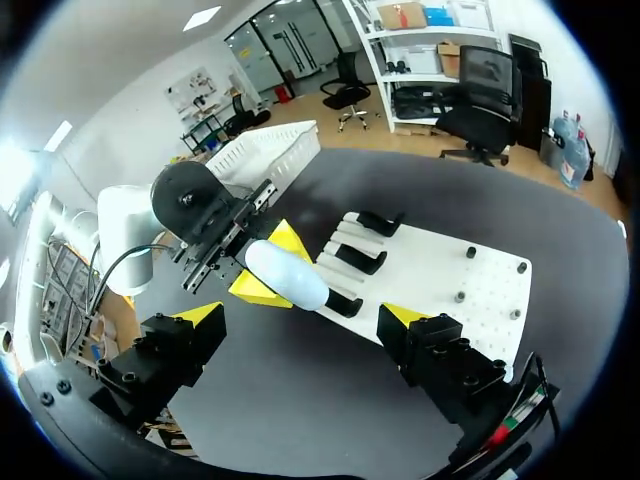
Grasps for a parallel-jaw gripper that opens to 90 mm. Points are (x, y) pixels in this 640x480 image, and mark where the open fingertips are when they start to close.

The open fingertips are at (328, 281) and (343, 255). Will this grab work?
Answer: No

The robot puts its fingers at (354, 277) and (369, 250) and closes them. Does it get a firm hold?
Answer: Yes

